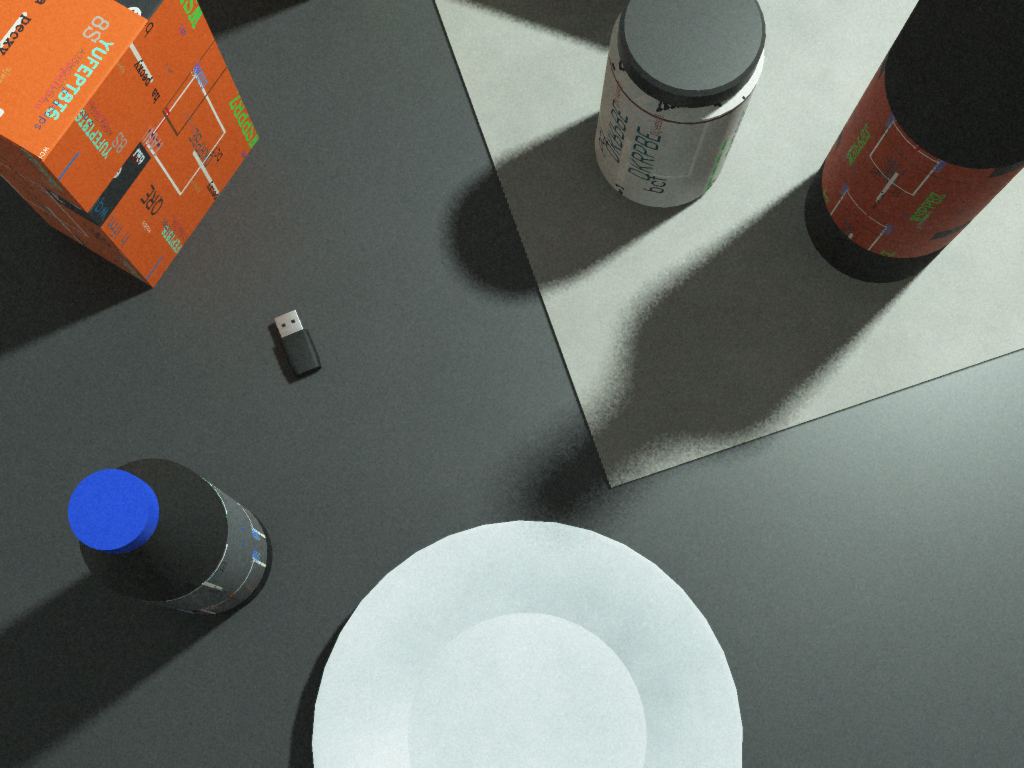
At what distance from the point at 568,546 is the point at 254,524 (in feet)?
0.496

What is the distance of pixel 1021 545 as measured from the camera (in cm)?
64.0

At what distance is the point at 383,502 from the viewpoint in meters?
0.645

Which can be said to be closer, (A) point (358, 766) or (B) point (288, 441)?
(A) point (358, 766)

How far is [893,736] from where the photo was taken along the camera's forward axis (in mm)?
618

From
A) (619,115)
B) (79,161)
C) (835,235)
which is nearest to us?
(79,161)

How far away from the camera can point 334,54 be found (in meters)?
0.703

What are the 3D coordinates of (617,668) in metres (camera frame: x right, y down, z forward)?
(0.051, 0.138, 0.622)

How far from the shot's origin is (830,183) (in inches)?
24.59

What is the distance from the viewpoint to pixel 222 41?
0.705m

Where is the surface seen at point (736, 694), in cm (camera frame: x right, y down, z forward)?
(10.6, 14.7, 60.4)

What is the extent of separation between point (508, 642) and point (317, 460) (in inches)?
5.24

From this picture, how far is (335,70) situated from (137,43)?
18.4cm

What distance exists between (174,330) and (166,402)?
0.126 ft

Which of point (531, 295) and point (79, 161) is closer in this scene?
point (79, 161)

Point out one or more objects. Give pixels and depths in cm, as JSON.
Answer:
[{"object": "jar", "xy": [676, 95], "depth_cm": 55.6}, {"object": "plug", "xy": [297, 345], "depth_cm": 65.6}]

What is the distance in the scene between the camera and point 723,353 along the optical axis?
2.169 feet

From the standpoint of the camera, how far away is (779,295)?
0.669 metres
